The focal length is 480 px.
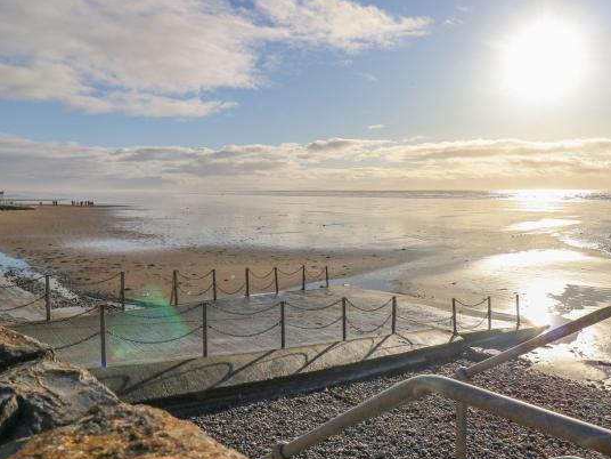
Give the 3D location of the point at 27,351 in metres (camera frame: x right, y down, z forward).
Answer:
(-1.66, 0.73, 2.98)

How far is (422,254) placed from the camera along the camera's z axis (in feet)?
103

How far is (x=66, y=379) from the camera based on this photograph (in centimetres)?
270

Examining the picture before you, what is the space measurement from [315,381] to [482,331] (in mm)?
5203

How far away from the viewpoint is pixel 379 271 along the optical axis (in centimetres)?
2542

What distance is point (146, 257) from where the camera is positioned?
29.3m

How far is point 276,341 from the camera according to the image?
11192 millimetres

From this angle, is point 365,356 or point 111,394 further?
point 365,356

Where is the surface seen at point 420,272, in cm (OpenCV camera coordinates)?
(594, 222, 2488)

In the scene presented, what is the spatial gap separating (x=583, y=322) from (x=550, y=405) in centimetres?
723

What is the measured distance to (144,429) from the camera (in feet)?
6.58

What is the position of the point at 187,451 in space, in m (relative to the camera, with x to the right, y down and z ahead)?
(-0.44, 0.83, 1.83)

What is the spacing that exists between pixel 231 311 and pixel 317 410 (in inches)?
252

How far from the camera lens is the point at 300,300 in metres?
15.7

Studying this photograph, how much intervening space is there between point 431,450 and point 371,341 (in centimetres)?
409

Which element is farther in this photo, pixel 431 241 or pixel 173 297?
pixel 431 241

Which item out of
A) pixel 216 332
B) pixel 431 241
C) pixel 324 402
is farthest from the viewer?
pixel 431 241

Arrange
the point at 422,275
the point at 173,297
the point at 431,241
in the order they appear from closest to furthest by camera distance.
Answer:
the point at 173,297
the point at 422,275
the point at 431,241

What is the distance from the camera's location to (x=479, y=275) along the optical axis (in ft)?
77.9

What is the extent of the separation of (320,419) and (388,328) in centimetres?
565

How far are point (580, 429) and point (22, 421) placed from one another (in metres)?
2.31

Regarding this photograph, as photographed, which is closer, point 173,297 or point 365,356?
point 365,356

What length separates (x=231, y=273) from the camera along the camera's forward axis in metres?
23.9
